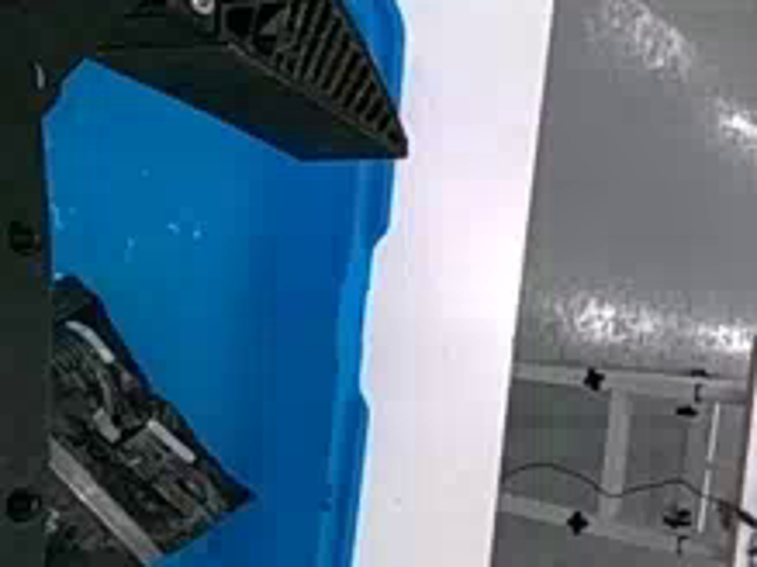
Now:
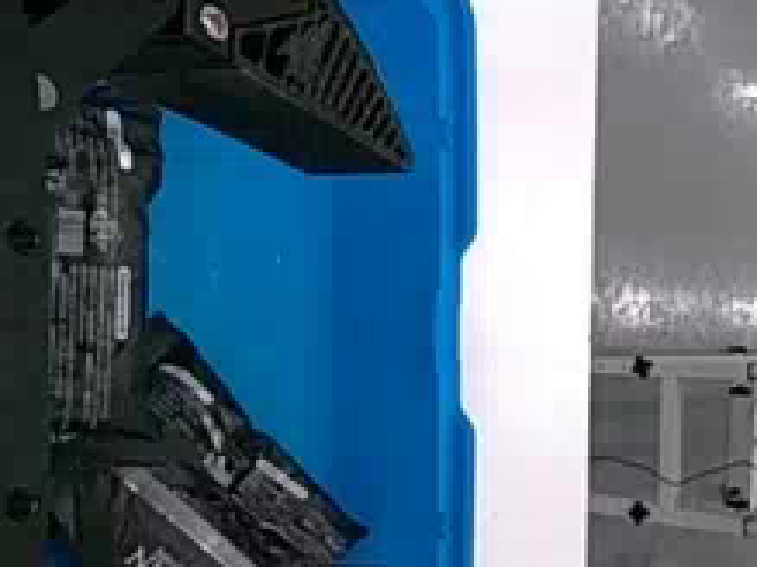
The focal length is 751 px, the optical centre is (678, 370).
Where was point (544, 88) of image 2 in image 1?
[487, 100]
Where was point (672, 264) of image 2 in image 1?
[641, 283]
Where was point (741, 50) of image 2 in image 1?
[728, 82]
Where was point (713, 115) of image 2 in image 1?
[696, 142]
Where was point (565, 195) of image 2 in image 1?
[500, 202]
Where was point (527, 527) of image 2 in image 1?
[430, 515]
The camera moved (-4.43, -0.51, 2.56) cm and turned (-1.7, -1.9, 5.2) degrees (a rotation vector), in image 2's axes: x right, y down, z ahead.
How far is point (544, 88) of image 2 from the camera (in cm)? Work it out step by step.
Same point in image 1: (487, 100)
Lens distortion: small
Without the rotation = (487, 100) rotated by (1.7, 1.9, -5.2) degrees = (487, 94)
Parallax in x = 487 - 544 = -57 px
Pixels from centre = 487 - 678 = -191 px
Depth = (focal length × move right - pixels from centre × move ahead) / parallax = (751 × (-4.43) - (-191) × 2.56) / (-57) = (-3326.93 - (-488.96)) / (-57) = -2837.97 / (-57) = 49.8 cm
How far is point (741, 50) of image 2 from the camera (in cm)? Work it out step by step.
Same point in image 1: (728, 82)
Lens distortion: small
Without the rotation = (728, 82) rotated by (1.7, 1.9, -5.2) degrees = (726, 51)
Parallax in x = 726 - 741 = -15 px
Pixels from centre = 726 - 678 = 48 px
Depth = (focal length × move right - pixels from centre × move ahead) / parallax = (751 × (-4.43) - 48 × 2.56) / (-15) = (-3326.93 - 122.88) / (-15) = -3449.81 / (-15) = 230.0 cm
